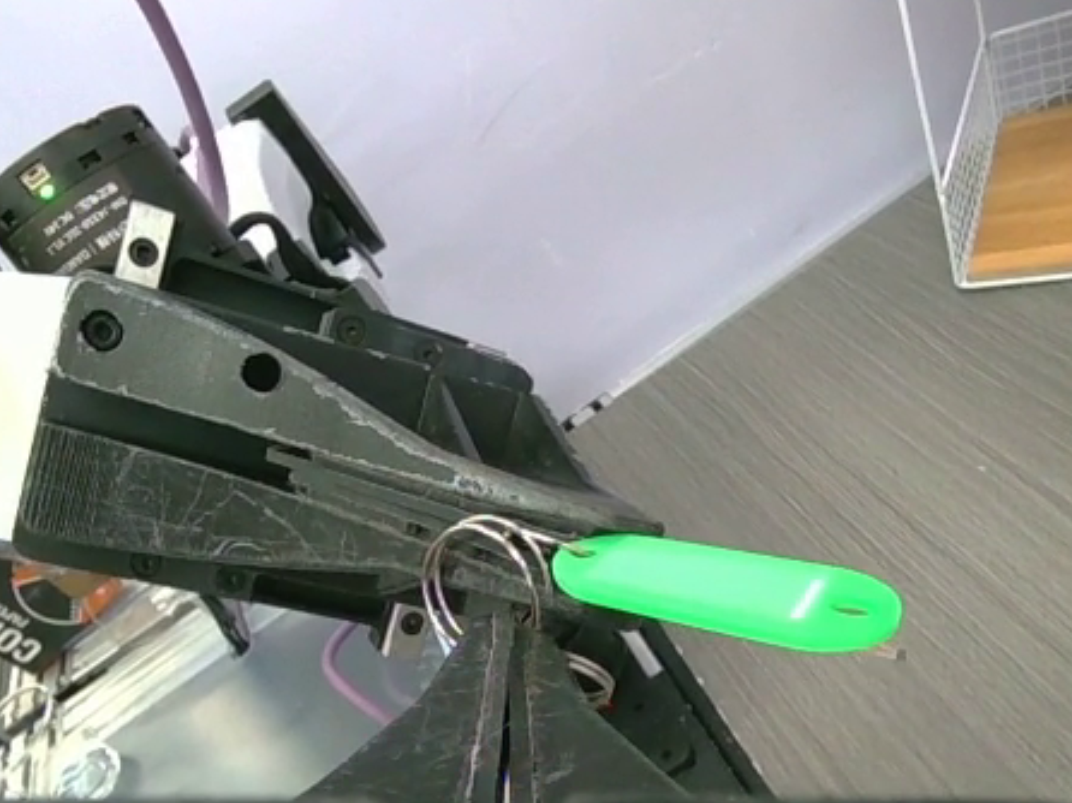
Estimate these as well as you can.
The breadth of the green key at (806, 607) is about 1 cm.
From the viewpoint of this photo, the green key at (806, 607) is 12 cm away.
